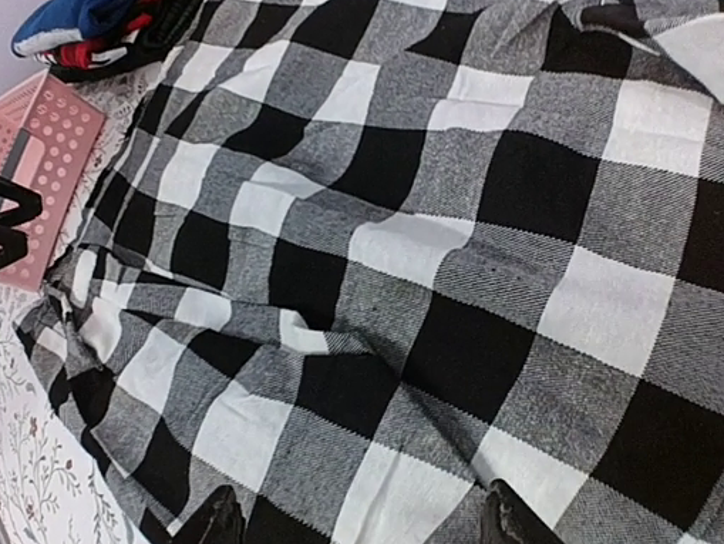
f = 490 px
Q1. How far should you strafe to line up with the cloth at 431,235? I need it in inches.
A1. right: 1.1

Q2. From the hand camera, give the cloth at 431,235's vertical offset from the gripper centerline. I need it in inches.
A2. up: 0.7

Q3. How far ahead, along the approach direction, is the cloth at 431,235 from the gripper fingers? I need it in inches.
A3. 4.2

